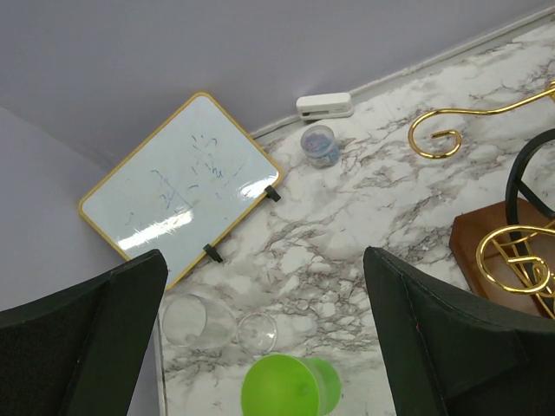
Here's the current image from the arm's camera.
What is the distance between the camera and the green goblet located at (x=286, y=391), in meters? Its depth is about 0.34 m.
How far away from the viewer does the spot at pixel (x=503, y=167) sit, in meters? 0.52 m, roughly.
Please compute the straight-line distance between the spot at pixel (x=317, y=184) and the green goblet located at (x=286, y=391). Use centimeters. About 36 cm, straight-line.
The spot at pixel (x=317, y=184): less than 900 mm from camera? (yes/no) Yes
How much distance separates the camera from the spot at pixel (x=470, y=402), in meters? It's about 0.07 m away.
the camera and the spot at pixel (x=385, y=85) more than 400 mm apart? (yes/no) Yes
